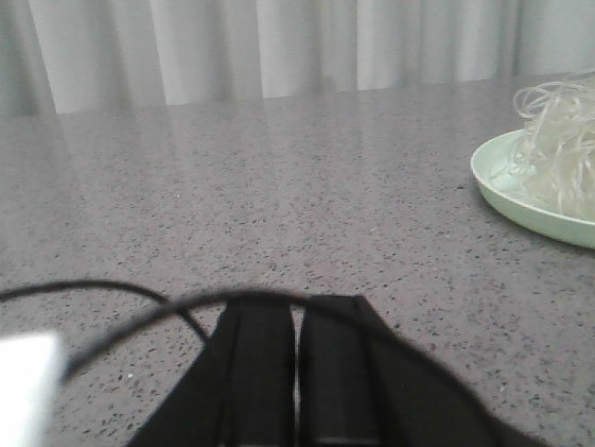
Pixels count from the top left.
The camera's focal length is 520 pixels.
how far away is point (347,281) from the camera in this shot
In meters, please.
0.275 m

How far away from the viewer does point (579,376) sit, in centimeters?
20.2 cm

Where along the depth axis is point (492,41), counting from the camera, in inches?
25.6 in

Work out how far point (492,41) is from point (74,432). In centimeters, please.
63.6 cm

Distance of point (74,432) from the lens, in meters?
0.201 m

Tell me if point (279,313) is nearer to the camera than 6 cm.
No

